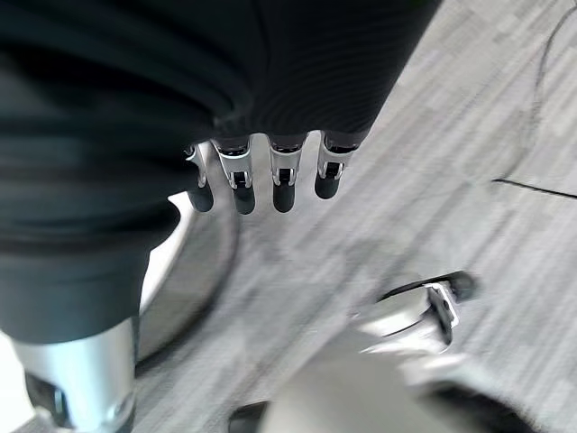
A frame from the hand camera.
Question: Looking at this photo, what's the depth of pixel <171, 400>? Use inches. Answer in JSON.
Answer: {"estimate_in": 22}

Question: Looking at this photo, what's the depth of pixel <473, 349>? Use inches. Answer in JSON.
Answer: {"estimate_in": 24}

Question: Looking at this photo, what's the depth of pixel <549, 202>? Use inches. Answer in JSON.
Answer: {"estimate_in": 27}

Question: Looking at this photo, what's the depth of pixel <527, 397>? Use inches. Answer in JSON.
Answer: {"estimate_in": 24}

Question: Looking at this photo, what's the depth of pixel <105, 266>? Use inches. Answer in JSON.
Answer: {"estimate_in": 6}

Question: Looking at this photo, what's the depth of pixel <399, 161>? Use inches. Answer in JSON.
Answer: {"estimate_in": 27}

